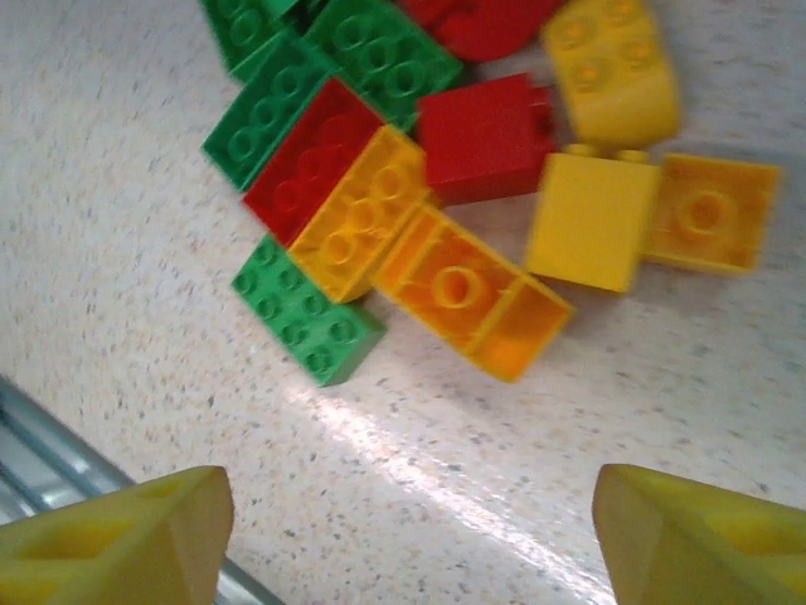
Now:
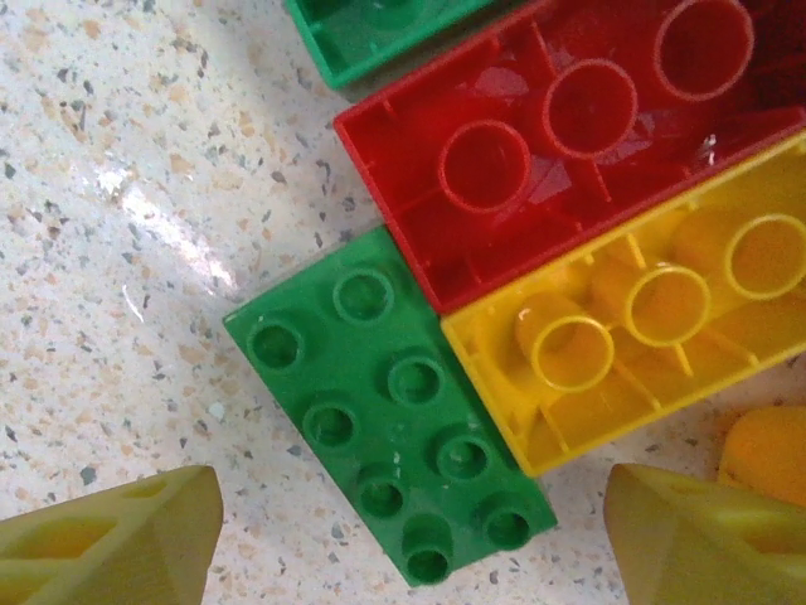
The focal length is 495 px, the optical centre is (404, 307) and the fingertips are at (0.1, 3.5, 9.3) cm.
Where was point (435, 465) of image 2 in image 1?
[309, 315]
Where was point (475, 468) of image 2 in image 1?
[321, 309]
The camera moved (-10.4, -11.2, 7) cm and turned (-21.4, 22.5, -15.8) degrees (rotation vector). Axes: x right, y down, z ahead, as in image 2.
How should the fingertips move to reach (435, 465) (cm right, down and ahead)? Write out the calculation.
In image 1: (309, 315)
Lens distortion: small
Corrected for the turn = (309, 315) rotated by (21.4, -22.5, 15.8) degrees = (91, 38)
Parallax in y = 38 - 465 = -427 px
Pixels from centre = 38 - 307 = -269 px
Depth = (focal length * move down - pixels from centre * move ahead) / parallax = (495 * (-11.2) - (-269) * 7) / (-427) = (-5544 - (-1883)) / (-427) = -3661 / (-427) = 8.6 cm
Right of the camera = (x - centre x) * depth / focal length = (435 - 404) * 8.6 / 495 = 0.5 cm
Down from the camera = (y - centre y) * depth / focal length = (465 - 307) * 8.6 / 495 = 2.7 cm
From the fingertips = (right, down, depth) - fingertips = (0.5, 2.7, 8.6) - (0.1, 3.5, 9.3) = (0.4, -0.8, -0.7) cm
Between the fingers? yes
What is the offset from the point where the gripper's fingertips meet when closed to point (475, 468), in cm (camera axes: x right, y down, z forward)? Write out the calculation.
In image 1: (321, 309)
Lens distortion: small
Corrected for the turn = (321, 309) rotated by (21.4, -22.5, 15.8) degrees = (109, 36)
Parallax in y = 36 - 468 = -432 px
Pixels from centre = 36 - 307 = -271 px
Depth = (focal length * move down - pixels from centre * move ahead) / parallax = (495 * (-11.2) - (-271) * 7) / (-432) = (-5544 - (-1897)) / (-432) = -3647 / (-432) = 8.4 cm
Right of the camera = (x - centre x) * depth / focal length = (475 - 404) * 8.4 / 495 = 1.2 cm
Down from the camera = (y - centre y) * depth / focal length = (468 - 307) * 8.4 / 495 = 2.7 cm
From the fingertips = (right, down, depth) - fingertips = (1.2, 2.7, 8.4) - (0.1, 3.5, 9.3) = (1.1, -0.8, -0.9) cm
Between the fingers? maybe
